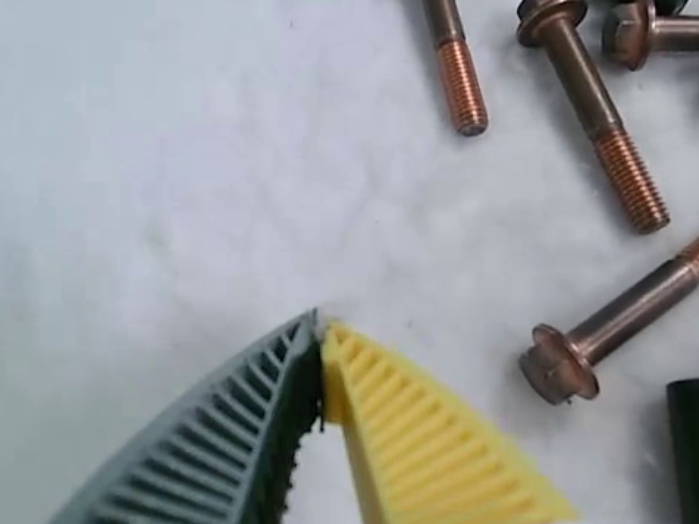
Pixel (273, 49) and the loose copper bolt at (646, 303): which is further from the camera? Answer: pixel (273, 49)
Estimate the camera's range to pixel (295, 262). Measure in millimetres. No need to be exact. Answer: about 170 mm
What depth does the camera see pixel (433, 18) at (millimetres)? No need to be exact. Answer: about 179 mm
Quick check: how far is pixel (453, 168) from pixel (410, 184) (millimetres)? No need to be exact. Answer: about 12 mm
Find the distance between pixel (410, 184) and the camera. Measure in millimetres. No need to be exact. Answer: about 173 mm
Looking at this photo, what's the depth of pixel (453, 168) (millimetres)? No need to be exact. Answer: about 173 mm
